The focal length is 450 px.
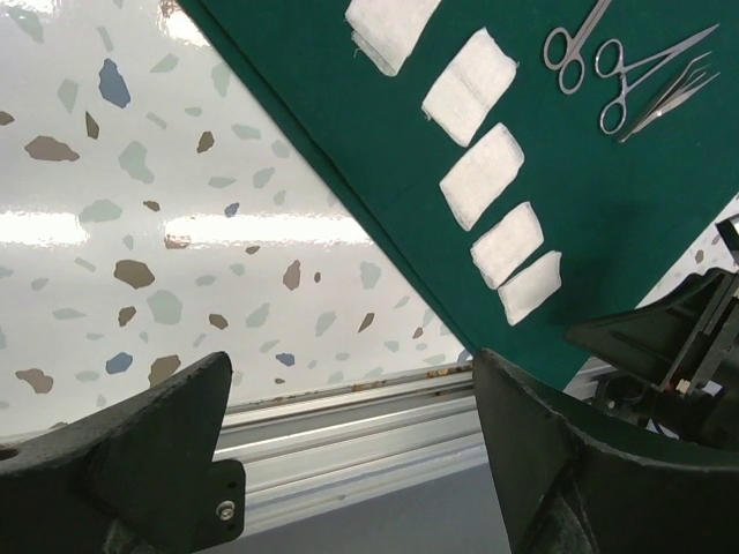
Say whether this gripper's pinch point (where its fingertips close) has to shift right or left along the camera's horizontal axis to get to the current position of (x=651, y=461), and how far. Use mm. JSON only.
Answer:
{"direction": "right", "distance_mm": 45}

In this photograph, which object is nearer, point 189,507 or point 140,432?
point 140,432

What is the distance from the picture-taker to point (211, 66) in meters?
0.236

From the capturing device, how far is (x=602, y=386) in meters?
0.525

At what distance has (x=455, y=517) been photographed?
18.91 inches

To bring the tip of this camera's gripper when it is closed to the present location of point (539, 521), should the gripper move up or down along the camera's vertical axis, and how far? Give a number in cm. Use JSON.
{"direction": "down", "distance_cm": 2.5}

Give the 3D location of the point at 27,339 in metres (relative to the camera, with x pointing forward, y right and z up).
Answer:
(0.241, -0.190, -0.032)

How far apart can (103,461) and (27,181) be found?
0.205 metres

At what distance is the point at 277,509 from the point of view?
0.362 metres

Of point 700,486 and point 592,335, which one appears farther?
point 592,335

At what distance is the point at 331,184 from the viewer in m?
0.286

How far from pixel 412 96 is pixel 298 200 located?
100mm

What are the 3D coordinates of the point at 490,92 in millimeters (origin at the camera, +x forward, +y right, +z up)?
(315, 80, 132)

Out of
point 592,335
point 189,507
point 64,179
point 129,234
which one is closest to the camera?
point 189,507

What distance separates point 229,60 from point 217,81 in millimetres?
12

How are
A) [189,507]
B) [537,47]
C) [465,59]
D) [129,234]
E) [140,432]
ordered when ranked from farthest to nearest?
[537,47] > [465,59] > [129,234] > [189,507] > [140,432]

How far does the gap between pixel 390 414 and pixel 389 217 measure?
17.4cm

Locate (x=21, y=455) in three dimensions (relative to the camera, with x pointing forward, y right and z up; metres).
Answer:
(0.070, -0.056, -0.028)

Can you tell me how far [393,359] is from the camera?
36.7 centimetres

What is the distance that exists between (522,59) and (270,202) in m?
0.207

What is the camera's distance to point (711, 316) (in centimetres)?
31.9

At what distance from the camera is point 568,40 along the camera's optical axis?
331 millimetres

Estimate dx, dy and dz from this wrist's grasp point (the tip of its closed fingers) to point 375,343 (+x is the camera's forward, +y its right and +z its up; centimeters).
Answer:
(20.5, 0.7, -2.4)

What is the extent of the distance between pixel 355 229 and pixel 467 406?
22.1 cm

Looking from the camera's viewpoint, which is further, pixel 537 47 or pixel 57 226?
pixel 537 47

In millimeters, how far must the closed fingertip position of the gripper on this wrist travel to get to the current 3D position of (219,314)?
166

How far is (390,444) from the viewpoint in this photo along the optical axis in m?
0.398
